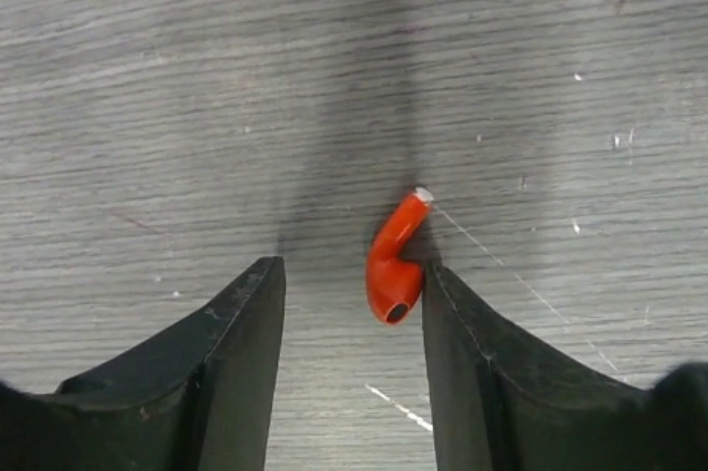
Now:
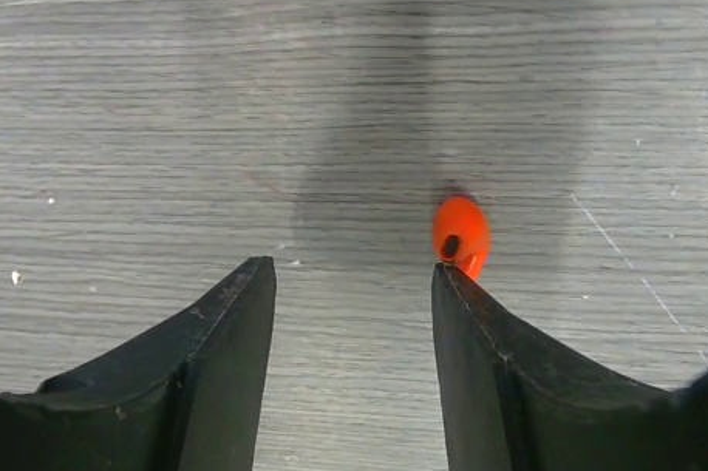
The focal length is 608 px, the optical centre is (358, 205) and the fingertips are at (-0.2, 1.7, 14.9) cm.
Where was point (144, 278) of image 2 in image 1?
[35, 324]
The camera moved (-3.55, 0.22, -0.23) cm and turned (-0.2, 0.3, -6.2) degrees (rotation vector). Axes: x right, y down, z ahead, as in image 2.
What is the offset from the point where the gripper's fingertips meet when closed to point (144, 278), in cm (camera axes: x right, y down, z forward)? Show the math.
Match in image 1: (35, 324)
Lens distortion: small
Without the rotation = (35, 324) rotated by (0.2, -0.3, 6.2) degrees = (20, 286)
Shift in x = 20 - 144 = -124 px
Pixels from centre = 20 - 358 = -338 px
Depth = (focal length * move right - pixels from centre * move ahead) / shift = (608 * (-3.55) - (-338) * (-0.23)) / (-124) = (-2158.4 - 77.74) / (-124) = -2236.14 / (-124) = 18.0 cm
Right of the camera = (x - centre x) * depth / focal length = (144 - 358) * 18.0 / 608 = -6.3 cm
Down from the camera = (y - centre y) * depth / focal length = (278 - 205) * 18.0 / 608 = 2.2 cm
From the fingertips = (right, down, depth) - fingertips = (-6.3, 2.2, 18.0) - (-0.2, 1.7, 14.9) = (-6.1, 0.5, 3.1) cm
If I closed now, would that point be between the fingertips? no
